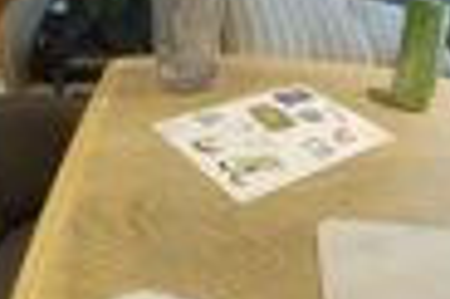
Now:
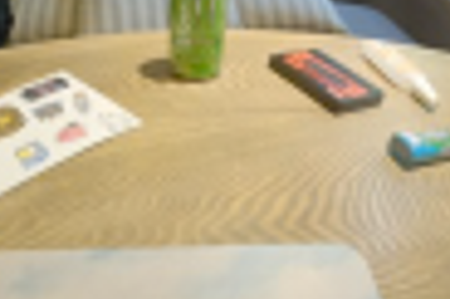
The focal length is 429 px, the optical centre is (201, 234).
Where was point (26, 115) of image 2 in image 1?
[290, 115]
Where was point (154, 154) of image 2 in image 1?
[415, 163]
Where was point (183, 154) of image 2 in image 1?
[434, 166]
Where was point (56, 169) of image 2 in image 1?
[347, 162]
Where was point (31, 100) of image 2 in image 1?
[287, 104]
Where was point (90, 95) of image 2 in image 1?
[338, 109]
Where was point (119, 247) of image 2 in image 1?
[424, 226]
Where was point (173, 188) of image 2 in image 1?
[440, 190]
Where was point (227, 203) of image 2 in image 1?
out of view
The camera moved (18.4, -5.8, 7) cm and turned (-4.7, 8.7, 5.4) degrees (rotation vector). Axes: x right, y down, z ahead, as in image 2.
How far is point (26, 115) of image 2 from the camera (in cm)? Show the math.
Same point in image 1: (290, 115)
Lens distortion: too large to triangulate
Depth by eye ≈ 37.7 cm
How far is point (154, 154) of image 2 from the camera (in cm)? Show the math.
Same point in image 1: (415, 163)
Lens distortion: too large to triangulate
Depth by eye ≈ 34.1 cm
